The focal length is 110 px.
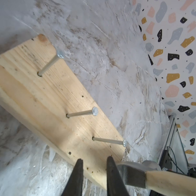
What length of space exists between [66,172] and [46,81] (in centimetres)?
12.0

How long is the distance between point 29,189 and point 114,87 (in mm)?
224

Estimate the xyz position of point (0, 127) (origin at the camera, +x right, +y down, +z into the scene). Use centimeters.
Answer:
(-10.4, 2.9, 10.9)

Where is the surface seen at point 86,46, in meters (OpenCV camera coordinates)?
(-0.024, -0.095, 0.223)

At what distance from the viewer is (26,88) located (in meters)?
0.100

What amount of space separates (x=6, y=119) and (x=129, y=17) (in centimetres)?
45.5

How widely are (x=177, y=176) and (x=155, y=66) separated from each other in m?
0.502

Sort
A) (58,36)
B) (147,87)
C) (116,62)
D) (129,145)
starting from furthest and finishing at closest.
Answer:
(147,87), (116,62), (129,145), (58,36)

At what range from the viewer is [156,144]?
374mm

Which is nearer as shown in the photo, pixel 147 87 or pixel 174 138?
pixel 147 87

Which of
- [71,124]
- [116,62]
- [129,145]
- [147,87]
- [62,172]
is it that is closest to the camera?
[71,124]

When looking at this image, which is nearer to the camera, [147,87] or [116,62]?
[116,62]

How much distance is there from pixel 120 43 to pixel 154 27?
0.879ft

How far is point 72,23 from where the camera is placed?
0.680 feet

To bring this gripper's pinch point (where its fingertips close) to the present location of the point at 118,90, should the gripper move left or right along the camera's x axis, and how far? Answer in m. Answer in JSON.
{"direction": "right", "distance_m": 0.057}

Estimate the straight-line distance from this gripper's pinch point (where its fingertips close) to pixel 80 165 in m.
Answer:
0.014

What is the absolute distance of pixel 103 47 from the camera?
0.860 feet

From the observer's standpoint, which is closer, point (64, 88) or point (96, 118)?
point (64, 88)

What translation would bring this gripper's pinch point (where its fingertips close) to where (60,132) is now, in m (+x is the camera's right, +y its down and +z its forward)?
(-0.035, -0.019, 0.022)

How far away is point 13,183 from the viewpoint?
0.108 m

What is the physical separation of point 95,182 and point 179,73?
540 mm

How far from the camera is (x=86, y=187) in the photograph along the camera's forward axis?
167 millimetres

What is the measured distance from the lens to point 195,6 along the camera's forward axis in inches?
16.14

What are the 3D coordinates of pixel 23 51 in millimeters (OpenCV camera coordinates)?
(-73, -42, 104)

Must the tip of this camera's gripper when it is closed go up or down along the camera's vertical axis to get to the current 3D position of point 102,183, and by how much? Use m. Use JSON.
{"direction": "down", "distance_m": 0.052}

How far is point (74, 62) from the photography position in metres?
0.194

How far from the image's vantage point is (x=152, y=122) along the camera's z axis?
387 millimetres
